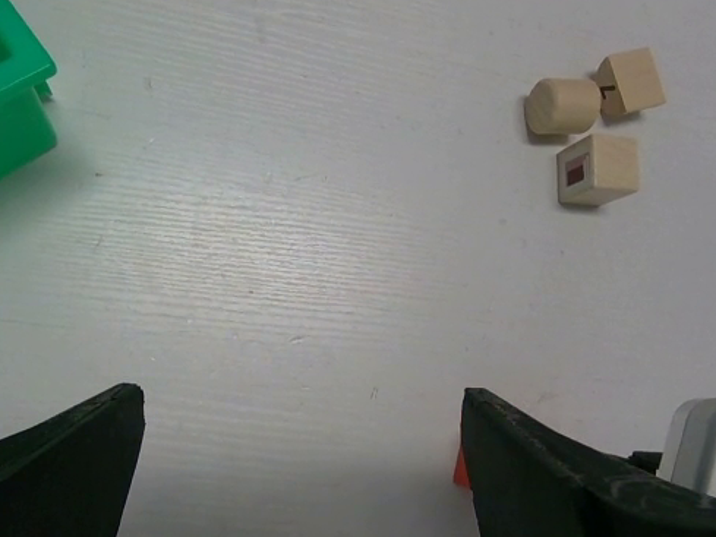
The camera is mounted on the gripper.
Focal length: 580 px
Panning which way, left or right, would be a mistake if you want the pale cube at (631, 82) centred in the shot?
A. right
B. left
B.
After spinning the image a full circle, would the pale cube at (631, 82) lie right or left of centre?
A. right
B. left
A.
